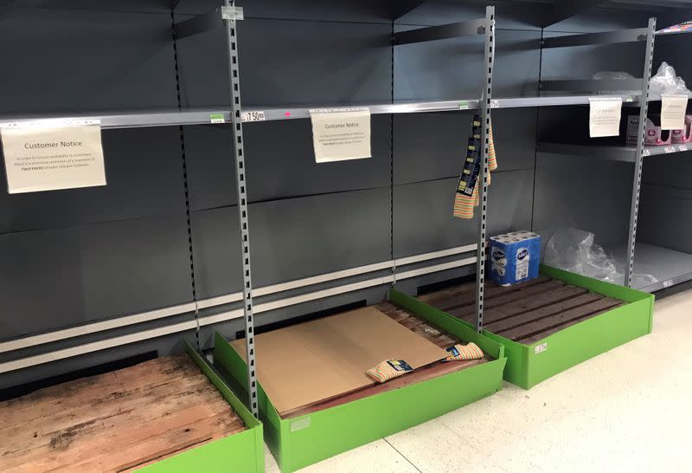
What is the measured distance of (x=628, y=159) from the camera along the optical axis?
8.89 feet

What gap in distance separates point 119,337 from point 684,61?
11.1ft

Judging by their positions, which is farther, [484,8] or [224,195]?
[484,8]

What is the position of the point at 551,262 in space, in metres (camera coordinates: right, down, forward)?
(1.18, 0.15, 3.33)

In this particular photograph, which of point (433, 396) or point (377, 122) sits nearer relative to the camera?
point (433, 396)

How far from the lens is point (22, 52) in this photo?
1.85 meters

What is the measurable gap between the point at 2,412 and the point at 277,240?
1150mm

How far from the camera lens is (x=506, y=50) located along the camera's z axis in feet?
9.46

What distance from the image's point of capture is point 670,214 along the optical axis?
3611 millimetres

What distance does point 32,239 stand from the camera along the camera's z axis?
1979mm

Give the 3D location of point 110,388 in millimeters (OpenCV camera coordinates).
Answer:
(-825, 531, 2023)

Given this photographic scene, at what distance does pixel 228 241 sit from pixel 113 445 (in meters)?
0.91

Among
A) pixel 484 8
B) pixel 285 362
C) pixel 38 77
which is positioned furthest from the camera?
pixel 484 8

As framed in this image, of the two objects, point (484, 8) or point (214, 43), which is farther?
point (484, 8)

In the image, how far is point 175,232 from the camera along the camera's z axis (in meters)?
2.23

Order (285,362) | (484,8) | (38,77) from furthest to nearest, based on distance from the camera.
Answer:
(484,8) > (285,362) > (38,77)

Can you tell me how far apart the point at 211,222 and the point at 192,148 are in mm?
300

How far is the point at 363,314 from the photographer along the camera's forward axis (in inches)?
104

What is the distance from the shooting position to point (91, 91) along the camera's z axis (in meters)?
1.97

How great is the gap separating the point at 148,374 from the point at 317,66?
1.38 metres

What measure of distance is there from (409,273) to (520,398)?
0.86 m

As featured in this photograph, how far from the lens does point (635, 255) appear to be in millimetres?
3518

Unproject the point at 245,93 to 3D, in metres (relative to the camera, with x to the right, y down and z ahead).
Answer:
(-0.39, -0.55, 2.25)
